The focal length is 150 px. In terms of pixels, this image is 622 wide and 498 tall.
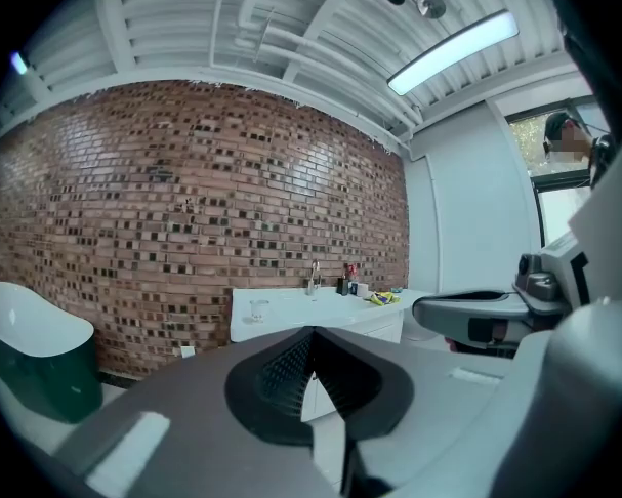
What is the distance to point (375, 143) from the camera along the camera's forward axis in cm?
160.9

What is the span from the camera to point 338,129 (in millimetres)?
1353

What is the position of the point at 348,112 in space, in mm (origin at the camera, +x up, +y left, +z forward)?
(1414, -387, 1266)

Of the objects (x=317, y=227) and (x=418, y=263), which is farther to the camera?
(x=418, y=263)

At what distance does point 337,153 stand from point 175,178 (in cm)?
132.4

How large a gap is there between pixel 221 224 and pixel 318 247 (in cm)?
68.9

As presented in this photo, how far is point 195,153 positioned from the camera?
31.26 inches

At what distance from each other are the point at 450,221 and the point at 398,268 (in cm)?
79.6

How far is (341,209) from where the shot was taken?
129.3 centimetres

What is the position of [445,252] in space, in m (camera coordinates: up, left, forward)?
(-0.036, -1.456, 1.367)

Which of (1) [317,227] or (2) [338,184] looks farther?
(2) [338,184]

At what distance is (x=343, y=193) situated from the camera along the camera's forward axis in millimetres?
1314

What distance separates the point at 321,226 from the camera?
1191 millimetres

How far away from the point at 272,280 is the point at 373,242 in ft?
3.336

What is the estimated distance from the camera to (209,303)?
0.821 m

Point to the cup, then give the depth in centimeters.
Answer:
[256, 310], 54.7 centimeters

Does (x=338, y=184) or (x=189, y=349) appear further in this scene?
(x=338, y=184)

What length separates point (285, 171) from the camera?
107.9 centimetres
